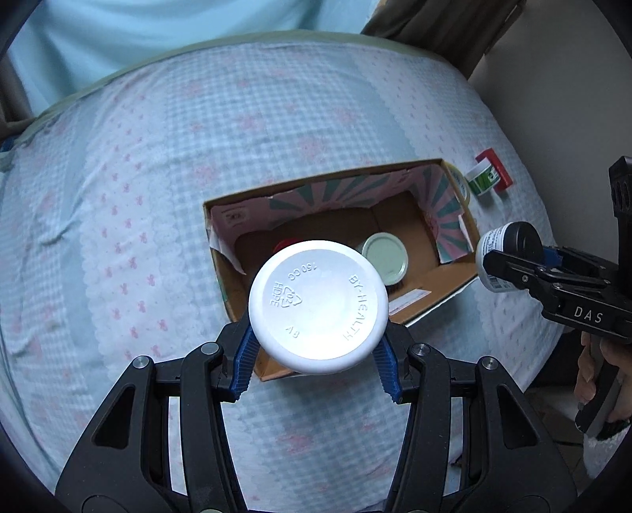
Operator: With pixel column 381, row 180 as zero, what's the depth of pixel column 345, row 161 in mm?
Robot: 86
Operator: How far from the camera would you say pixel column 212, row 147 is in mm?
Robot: 332
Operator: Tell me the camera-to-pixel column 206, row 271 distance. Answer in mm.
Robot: 287
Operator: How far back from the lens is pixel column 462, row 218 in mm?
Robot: 296
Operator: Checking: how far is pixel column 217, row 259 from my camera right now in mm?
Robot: 203
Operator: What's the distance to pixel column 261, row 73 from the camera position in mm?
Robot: 391
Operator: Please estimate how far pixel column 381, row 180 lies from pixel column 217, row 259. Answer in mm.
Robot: 210
